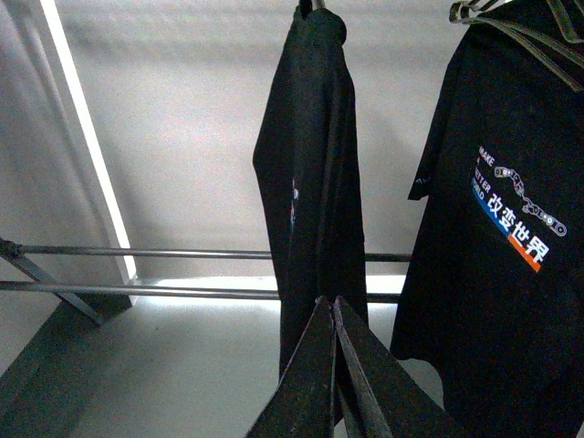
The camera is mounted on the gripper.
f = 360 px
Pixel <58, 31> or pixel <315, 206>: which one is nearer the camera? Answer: pixel <315, 206>
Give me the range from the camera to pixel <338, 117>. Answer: ~10.6 inches
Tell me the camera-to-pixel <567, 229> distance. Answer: ~16.7 inches
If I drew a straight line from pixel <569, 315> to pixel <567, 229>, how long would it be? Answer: ~3.9 inches
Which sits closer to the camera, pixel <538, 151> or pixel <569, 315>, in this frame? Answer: pixel <569, 315>
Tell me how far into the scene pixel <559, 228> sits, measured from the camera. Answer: ~17.1 inches
